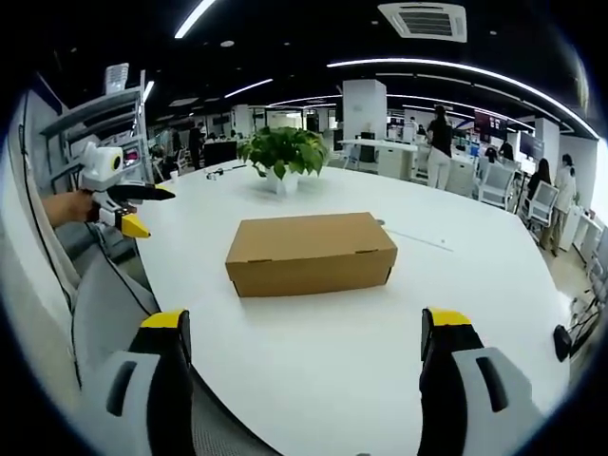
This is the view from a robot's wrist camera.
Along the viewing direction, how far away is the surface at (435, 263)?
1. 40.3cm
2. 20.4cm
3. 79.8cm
1
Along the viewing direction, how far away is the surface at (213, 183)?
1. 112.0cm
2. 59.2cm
1
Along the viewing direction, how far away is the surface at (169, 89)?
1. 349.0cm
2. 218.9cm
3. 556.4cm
1
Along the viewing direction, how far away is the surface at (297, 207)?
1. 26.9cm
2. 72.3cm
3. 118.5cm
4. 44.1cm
2
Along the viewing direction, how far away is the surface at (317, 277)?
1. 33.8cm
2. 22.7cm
1
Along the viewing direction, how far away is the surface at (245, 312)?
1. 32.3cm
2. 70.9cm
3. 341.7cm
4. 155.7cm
1
